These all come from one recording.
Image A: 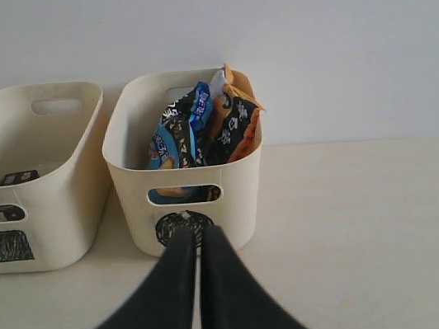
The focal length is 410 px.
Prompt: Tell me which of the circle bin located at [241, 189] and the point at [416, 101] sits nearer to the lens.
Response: the circle bin located at [241, 189]

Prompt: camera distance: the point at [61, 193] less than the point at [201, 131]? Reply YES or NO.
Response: YES

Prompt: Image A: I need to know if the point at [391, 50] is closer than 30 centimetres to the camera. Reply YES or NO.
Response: NO

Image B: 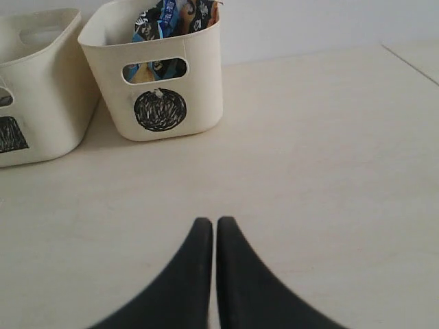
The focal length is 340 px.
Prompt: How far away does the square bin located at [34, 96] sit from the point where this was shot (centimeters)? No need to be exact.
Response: 41 centimetres

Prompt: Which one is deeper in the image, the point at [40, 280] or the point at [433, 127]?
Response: the point at [433, 127]

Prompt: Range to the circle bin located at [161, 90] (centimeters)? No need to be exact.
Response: 42 centimetres

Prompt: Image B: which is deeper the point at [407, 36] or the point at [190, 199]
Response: the point at [407, 36]

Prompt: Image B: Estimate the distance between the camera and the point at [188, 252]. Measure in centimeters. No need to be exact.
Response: 9 centimetres

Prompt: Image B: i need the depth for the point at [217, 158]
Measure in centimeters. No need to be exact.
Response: 43 centimetres

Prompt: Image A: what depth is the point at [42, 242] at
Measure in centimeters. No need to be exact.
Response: 46 centimetres

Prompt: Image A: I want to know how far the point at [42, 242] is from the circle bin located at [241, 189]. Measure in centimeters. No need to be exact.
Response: 23 centimetres

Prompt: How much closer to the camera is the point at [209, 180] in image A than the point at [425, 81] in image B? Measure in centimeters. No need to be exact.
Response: 12 centimetres

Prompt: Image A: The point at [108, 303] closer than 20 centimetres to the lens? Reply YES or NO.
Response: NO

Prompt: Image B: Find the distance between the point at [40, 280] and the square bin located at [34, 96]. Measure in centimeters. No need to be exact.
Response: 21 centimetres

